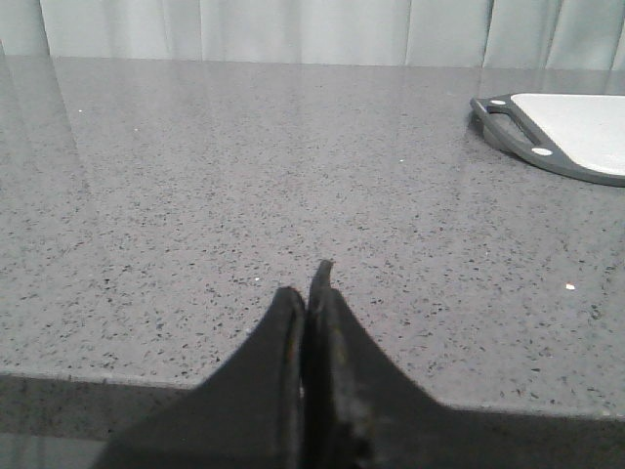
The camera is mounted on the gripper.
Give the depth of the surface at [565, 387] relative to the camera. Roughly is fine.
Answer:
19cm
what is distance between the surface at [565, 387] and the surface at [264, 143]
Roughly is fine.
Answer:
31cm
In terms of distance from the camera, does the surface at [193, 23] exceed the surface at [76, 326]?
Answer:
yes
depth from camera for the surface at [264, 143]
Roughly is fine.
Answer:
43cm
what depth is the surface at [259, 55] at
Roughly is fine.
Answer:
75cm
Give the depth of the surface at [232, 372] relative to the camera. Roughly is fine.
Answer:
8cm
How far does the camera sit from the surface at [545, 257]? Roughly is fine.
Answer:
27cm
